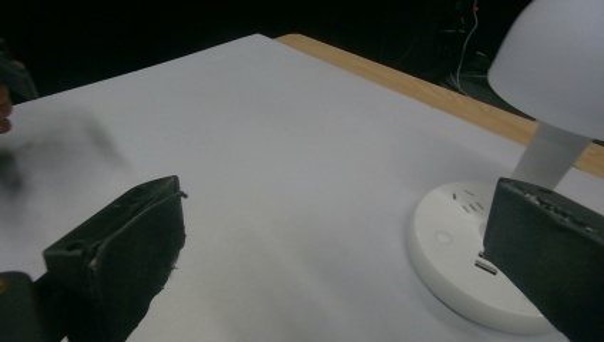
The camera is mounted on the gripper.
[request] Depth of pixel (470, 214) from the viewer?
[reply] 23.6 cm
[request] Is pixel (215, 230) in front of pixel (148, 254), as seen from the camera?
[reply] no
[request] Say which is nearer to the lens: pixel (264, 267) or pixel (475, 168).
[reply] pixel (264, 267)
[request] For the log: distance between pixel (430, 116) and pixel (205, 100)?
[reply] 30.2 cm
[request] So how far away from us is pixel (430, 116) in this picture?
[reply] 39.0 cm
